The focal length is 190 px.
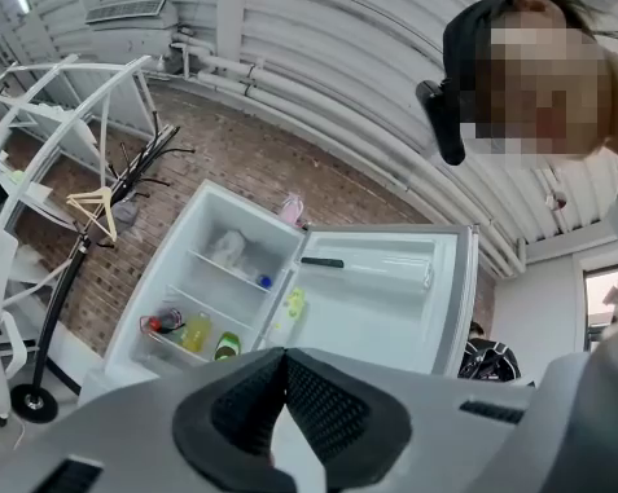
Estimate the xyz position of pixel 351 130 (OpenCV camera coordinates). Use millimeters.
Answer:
(358, -938, 1460)

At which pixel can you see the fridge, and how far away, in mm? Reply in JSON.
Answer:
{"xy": [176, 256], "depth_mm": 687}

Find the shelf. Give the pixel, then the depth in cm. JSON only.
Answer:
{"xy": [233, 274], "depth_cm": 84.6}

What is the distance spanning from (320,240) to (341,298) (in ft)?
0.746

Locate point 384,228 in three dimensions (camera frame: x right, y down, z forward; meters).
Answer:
(0.213, -0.052, 0.545)

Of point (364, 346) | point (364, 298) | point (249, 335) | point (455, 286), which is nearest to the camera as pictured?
point (455, 286)

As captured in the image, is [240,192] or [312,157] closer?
[240,192]

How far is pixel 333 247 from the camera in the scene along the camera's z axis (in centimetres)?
61.2

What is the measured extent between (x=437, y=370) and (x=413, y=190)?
1.760 metres

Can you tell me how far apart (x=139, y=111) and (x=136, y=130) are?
0.924 ft

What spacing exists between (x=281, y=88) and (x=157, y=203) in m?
1.251

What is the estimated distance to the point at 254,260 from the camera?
1.076 metres

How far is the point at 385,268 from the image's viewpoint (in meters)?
0.443

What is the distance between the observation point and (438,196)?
1637mm

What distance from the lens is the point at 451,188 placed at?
1.520 metres

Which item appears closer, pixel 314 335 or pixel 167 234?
pixel 314 335

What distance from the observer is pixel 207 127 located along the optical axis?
1.399 meters

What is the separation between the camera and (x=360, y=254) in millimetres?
532

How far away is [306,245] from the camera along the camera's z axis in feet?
2.240
